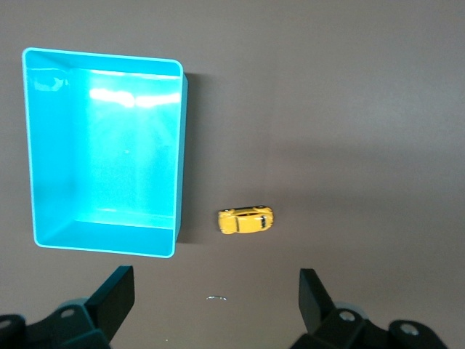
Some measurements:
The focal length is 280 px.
Which way across the photo must the car be dragged so that it reaches the bin located at (110, 161)? Select right or left.
A) left
B) right
A)
With the car as the fixed target, is the bin located at (110, 161) moved down or up in the image?
A) down
B) up
A)
Would a 4 inches gap between the fingers be wide enough for the car?
A) Yes
B) No
A)
